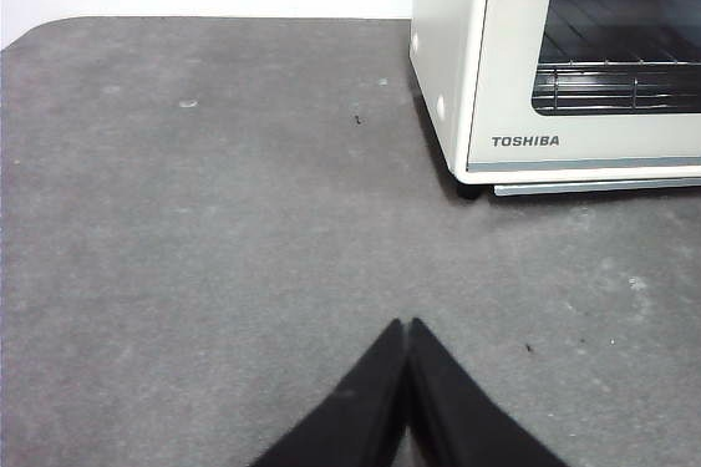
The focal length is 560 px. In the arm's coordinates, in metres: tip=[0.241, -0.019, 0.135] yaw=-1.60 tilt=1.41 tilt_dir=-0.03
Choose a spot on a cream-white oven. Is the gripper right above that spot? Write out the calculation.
Cream-white oven: at (529, 47)
Spot straight below the gripper: below the image
Offset right in the image ≈ 0.064 m
Offset up in the image ≈ 0.212 m
Image right, in the arm's axes = (cos(yaw), sin(yaw)) = (cos(-1.60), sin(-1.60)) = (-0.029, -1.000)
Image up, in the arm's axes = (-sin(yaw), cos(yaw)) = (1.000, -0.029)
Move = offset right × image right + offset up × image up = 0.064 × (-0.029, -1.000) + 0.212 × (1.000, -0.029) = (0.210, -0.070) m
Target = tip + move = (0.241, -0.019) + (0.210, -0.070) = (0.451, -0.089) m
Distance to move = √(0.210² + (-0.070)²) = 0.221 m
Lined up (within 0.02 m)? 0.221 ≥ 0.02, so no
